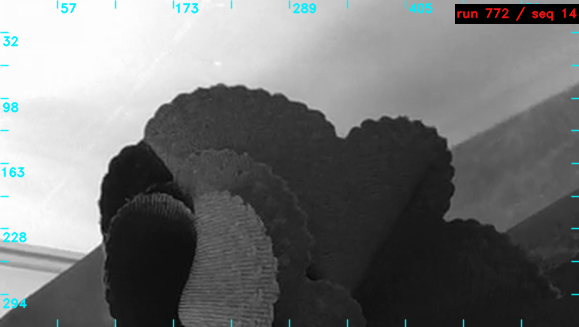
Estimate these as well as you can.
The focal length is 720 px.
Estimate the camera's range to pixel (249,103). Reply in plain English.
The depth is 13.0cm.
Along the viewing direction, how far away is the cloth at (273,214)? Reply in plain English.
Roughly 11.2cm.
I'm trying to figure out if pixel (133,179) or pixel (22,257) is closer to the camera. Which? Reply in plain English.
Pixel (133,179), by the look of it.
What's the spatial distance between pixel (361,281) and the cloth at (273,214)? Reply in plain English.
I get 2.6cm.
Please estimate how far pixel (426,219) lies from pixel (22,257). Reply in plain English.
Approximately 97.9cm.
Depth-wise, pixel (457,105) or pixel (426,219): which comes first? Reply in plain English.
Pretty sure it's pixel (426,219).
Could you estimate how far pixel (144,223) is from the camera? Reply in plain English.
Approximately 12.3cm.
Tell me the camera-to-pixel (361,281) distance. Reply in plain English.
Depth: 12.8cm.
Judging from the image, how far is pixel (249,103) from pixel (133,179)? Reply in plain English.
Roughly 2.5cm in a straight line.
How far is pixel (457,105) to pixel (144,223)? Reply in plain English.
Straight line: 50.1cm.
